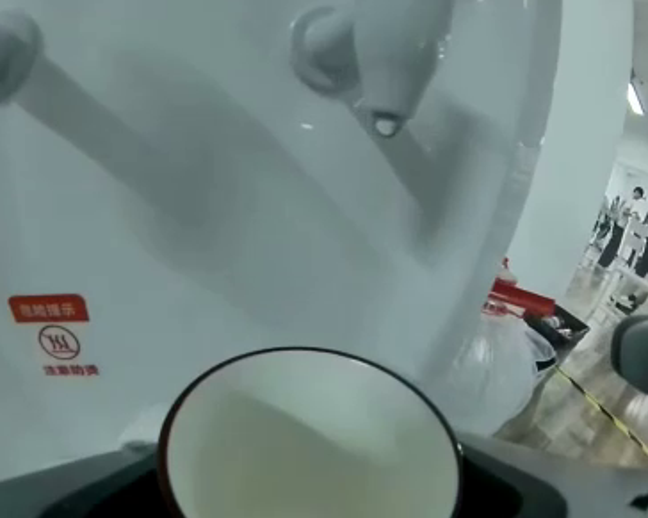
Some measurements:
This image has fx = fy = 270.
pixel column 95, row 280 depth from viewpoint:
7.3cm
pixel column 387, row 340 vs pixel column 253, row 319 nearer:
pixel column 253, row 319
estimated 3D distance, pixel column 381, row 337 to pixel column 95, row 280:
12.2cm
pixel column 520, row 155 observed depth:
9.8cm
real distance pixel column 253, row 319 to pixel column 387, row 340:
6.7cm
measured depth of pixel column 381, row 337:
12.6cm
